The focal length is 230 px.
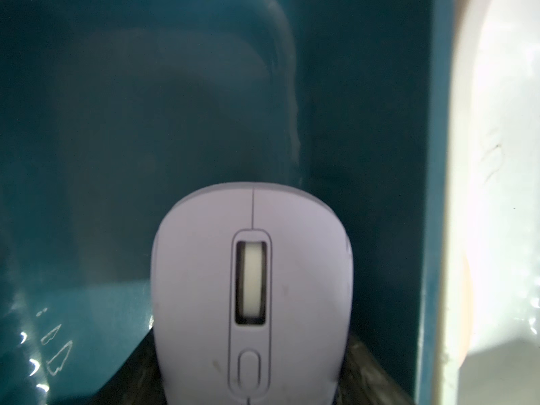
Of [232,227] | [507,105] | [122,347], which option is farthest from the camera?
[507,105]

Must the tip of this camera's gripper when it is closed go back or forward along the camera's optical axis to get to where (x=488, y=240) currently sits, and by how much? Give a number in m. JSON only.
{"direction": "forward", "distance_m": 0.060}

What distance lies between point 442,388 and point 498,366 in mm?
165

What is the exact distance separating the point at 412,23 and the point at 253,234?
0.06 metres

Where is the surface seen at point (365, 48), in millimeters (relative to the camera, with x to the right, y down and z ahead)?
(28, -42, 68)

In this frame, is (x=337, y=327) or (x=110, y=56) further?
(x=110, y=56)

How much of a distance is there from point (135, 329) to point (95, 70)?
0.367ft

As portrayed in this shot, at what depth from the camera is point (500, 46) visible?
127 millimetres

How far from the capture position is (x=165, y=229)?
5.9 centimetres

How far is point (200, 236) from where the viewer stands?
59mm

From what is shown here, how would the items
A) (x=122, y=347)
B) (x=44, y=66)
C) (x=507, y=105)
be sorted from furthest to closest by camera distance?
(x=507, y=105), (x=122, y=347), (x=44, y=66)

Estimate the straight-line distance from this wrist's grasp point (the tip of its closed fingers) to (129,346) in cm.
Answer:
6.7

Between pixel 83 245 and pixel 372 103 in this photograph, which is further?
pixel 83 245

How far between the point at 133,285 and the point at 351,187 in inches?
4.14

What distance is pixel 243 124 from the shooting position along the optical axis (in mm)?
104

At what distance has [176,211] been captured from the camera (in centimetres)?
5.9

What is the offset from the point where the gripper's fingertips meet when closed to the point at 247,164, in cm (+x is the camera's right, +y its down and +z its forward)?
(-0.3, -6.4, 1.1)

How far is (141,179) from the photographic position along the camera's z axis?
9.7 centimetres

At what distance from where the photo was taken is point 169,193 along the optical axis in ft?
0.33

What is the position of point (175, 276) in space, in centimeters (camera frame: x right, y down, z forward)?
(-2.5, 1.8, 5.8)

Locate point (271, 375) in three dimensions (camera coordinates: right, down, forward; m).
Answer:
(0.000, 0.042, 0.061)

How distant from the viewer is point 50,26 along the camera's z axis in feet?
0.26

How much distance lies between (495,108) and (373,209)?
0.13 m

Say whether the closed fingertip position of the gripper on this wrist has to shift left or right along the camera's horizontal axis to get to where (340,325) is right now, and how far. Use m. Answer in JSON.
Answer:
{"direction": "right", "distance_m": 0.027}

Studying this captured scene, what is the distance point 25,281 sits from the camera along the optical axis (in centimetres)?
9.2

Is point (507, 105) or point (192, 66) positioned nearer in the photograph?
point (192, 66)

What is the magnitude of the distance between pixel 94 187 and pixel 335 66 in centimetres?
10.8
